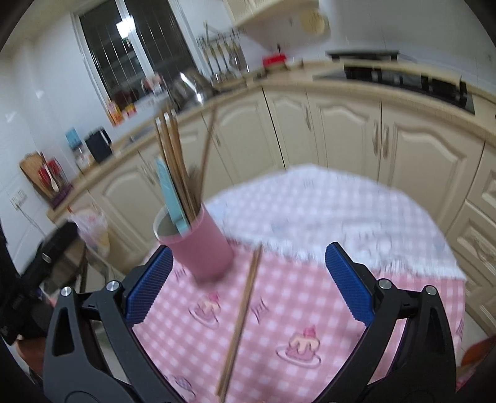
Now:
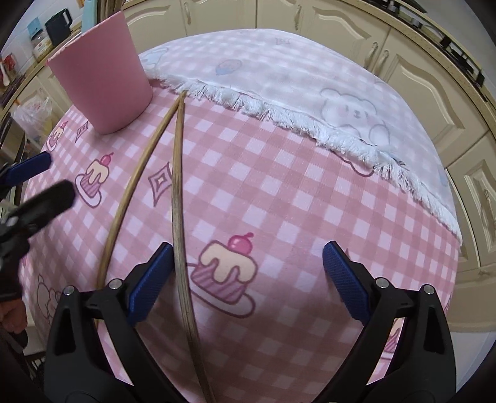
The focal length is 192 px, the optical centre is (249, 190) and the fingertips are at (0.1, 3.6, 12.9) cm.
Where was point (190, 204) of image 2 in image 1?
[280, 319]
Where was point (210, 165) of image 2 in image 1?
[286, 296]
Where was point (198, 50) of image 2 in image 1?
[251, 206]
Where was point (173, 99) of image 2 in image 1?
[249, 254]
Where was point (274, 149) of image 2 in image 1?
[320, 280]
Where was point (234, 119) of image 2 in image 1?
[293, 266]
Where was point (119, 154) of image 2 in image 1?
[224, 294]
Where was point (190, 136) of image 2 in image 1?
[270, 282]
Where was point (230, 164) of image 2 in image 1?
[297, 294]
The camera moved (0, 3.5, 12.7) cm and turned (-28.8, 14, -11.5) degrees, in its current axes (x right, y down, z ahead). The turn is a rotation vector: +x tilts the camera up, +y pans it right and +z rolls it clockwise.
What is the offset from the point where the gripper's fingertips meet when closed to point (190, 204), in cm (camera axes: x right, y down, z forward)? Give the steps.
Same point in image 1: (280, 319)
Lens distortion: too large to triangulate
Depth by eye ≈ 12.6 cm
Right of the camera = (x − centre x) × depth ÷ focal length = (190 − 249) × 12.6 ÷ 192 = -3.9 cm
Down from the camera = (y − centre y) × depth ÷ focal length = (204 − 190) × 12.6 ÷ 192 = 0.9 cm
From the fingertips = (right, down, depth) − fingertips = (-3.9, 0.9, 12.6) − (0.1, 3.6, 12.9) = (-4.0, -2.7, -0.3) cm
Is that point where the fingertips would close? no
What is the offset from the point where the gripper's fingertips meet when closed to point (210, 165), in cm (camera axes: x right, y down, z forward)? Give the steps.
Same point in image 1: (286, 296)
Lens distortion: too large to triangulate
Depth by eye ≈ 13.7 cm
Right of the camera ≈ -2.9 cm
Down from the camera ≈ -1.9 cm
From the fingertips = (right, down, depth) − fingertips = (-2.9, -1.9, 13.7) − (0.1, 3.6, 12.9) = (-3.0, -5.5, 0.8) cm
Is that point where the fingertips would close? no
